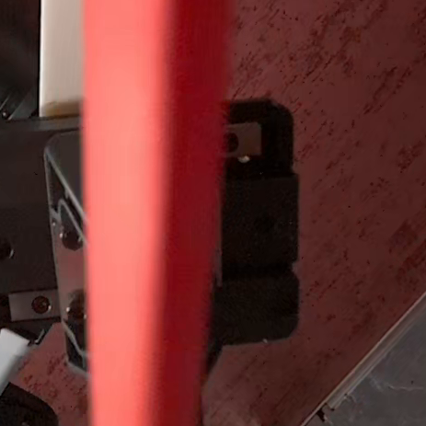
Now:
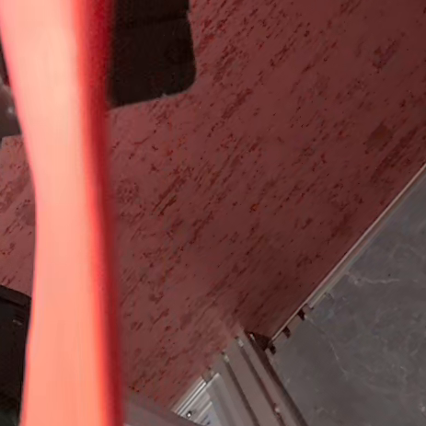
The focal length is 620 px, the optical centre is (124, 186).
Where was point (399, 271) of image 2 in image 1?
[422, 379]
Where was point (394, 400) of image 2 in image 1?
out of view
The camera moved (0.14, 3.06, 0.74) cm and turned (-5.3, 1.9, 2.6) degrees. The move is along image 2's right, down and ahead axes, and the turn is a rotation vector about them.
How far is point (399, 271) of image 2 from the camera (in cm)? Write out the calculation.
Match in image 1: (422, 379)
Lens distortion: small, but non-square pixels can throw off triangulation
Depth by eye ≈ 72.1 cm
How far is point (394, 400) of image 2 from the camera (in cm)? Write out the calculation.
Match in image 1: out of view, so can't triangulate
Depth by eye ≈ 63.3 cm
